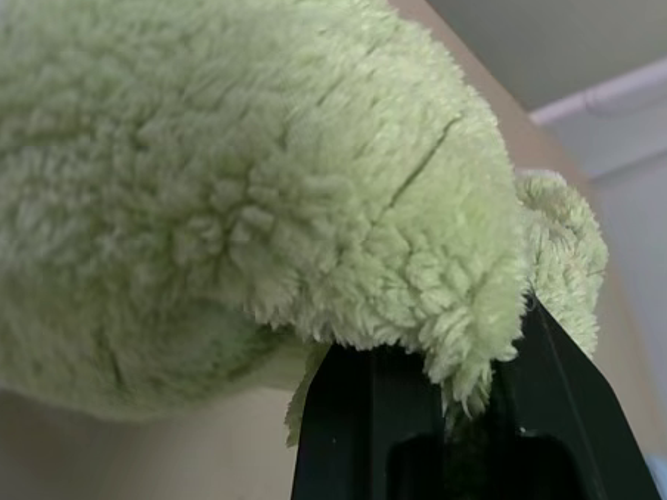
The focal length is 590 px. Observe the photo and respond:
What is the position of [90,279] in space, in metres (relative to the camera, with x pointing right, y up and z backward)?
(-0.028, -0.003, -0.069)

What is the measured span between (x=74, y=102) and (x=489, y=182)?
0.048 meters

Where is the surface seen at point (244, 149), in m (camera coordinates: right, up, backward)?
(-0.009, 0.011, -0.062)

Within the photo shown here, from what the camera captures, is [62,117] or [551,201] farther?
[551,201]

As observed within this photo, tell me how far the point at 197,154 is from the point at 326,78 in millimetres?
16

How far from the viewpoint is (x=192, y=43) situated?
0.066 meters

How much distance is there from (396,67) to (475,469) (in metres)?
0.048

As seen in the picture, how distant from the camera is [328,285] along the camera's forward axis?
6.1 cm

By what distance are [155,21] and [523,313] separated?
54 mm

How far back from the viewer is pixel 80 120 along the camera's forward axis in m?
0.066

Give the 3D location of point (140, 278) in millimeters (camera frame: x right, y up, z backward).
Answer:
(-22, -3, -68)

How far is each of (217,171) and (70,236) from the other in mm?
19

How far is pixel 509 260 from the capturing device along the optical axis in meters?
0.067

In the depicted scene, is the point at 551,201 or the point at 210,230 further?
the point at 551,201

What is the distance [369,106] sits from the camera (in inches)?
2.47

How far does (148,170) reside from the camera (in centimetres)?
6.5

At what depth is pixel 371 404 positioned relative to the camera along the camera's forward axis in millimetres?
60

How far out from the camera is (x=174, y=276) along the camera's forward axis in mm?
67

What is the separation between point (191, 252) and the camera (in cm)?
6.5
